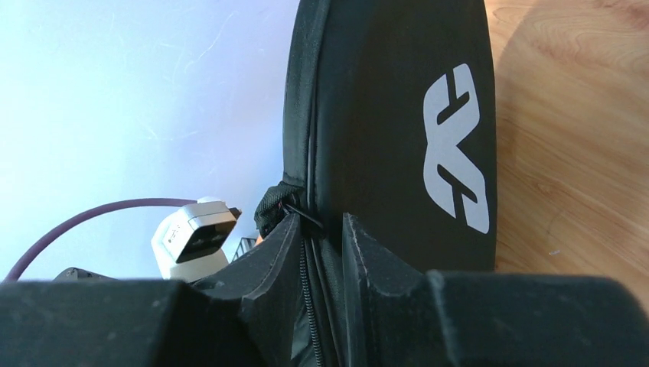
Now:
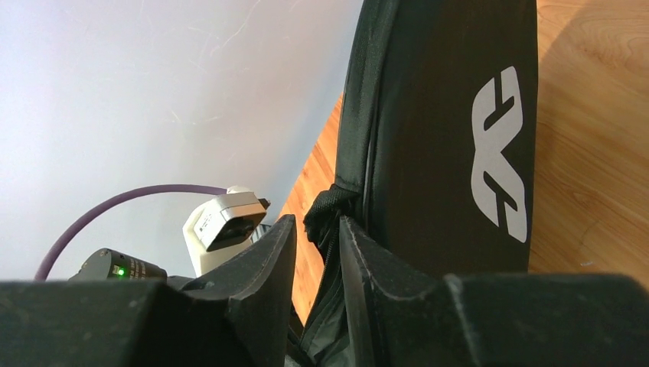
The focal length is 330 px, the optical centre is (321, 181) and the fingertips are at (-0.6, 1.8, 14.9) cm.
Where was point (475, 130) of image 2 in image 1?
[427, 124]
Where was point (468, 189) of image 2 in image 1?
[420, 181]
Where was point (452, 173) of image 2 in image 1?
[402, 166]
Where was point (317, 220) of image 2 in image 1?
[266, 216]
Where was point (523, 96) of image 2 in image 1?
[478, 92]
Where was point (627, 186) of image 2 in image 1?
[588, 175]
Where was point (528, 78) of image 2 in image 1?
[483, 74]
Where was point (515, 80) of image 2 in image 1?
[469, 76]
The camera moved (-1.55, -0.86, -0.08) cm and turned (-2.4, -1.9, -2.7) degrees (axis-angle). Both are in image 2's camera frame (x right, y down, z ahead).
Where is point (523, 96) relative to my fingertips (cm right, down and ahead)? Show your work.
In image 1: (478, 92)
Lens distortion: small
With the camera's turn undone = (478, 92) rotated by (2.4, 1.9, 2.7) degrees = (498, 83)
Shift in x = 498 - 523 = -25 px
Pixels from centre = 498 - 321 = 177 px
Depth = (focal length · move right - pixels from centre · move ahead) / shift = (330 · (-1.55) - 177 · (-0.08)) / (-25) = (-511.5 - (-14.16)) / (-25) = -497.34 / (-25) = 19.9 cm
Right of the camera = (x - centre x) · depth / focal length = (523 - 321) · 19.9 / 330 = 12.2 cm
Down from the camera = (y - centre y) · depth / focal length = (96 - 181) · 19.9 / 330 = -5.1 cm
Offset = (right, down, depth) - fingertips = (12.2, -5.1, 19.9) - (-0.6, 1.8, 14.9) = (12.8, -6.9, 5.0) cm
Between the fingers? no
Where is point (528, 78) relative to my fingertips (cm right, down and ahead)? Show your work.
In image 1: (483, 74)
Lens distortion: small
With the camera's turn undone = (483, 74) rotated by (2.4, 1.9, 2.7) degrees = (505, 65)
Shift in x = 505 - 528 = -23 px
Pixels from centre = 505 - 321 = 184 px
Depth = (focal length · move right - pixels from centre · move ahead) / shift = (330 · (-1.55) - 184 · (-0.08)) / (-23) = (-511.5 - (-14.72)) / (-23) = -496.78 / (-23) = 21.6 cm
Right of the camera ≈ 13.8 cm
Down from the camera ≈ -6.9 cm
Offset = (right, down, depth) - fingertips = (13.8, -6.9, 21.6) - (-0.6, 1.8, 14.9) = (14.4, -8.7, 6.7) cm
Between the fingers? no
